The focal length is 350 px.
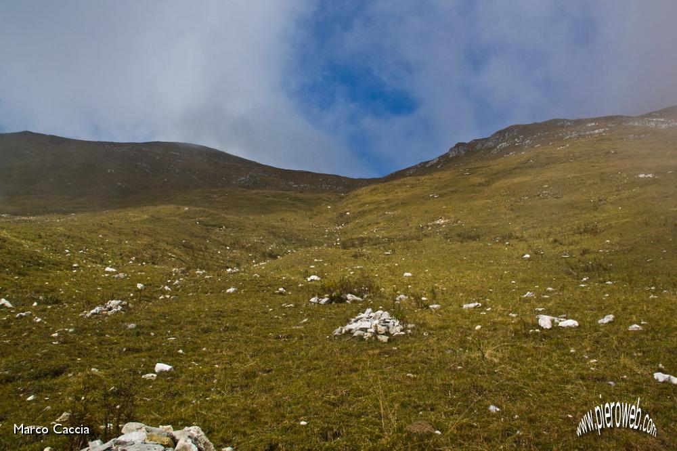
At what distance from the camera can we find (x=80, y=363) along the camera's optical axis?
12305mm

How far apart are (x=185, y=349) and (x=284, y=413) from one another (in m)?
6.74

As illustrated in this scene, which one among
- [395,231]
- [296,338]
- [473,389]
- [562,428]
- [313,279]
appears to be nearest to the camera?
[562,428]

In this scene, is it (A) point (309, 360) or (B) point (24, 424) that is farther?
(A) point (309, 360)

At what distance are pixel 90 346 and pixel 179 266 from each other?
2041 cm

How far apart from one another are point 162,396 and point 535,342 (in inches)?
519

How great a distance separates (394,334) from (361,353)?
2334 millimetres

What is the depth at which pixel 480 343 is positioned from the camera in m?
13.8

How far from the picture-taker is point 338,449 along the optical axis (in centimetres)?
799

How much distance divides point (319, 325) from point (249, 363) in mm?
4881

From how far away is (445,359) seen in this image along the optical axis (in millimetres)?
12578

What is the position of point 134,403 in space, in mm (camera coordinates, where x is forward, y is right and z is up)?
(9805, -5735, -4993)

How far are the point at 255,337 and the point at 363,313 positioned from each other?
5.60m

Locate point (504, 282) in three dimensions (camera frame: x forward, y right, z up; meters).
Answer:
(23.42, 11.11, -3.79)

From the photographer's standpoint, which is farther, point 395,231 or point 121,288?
point 395,231

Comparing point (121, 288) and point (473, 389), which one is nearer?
point (473, 389)

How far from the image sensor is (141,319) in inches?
686

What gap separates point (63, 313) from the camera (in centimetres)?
1728

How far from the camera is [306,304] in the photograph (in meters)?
21.0

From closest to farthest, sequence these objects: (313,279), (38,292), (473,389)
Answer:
(473,389) < (38,292) < (313,279)

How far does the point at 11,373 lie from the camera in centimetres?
1124

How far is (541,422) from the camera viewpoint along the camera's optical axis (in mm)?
8500

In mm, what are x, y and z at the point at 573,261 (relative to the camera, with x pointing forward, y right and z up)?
(26984, 18139, -2748)
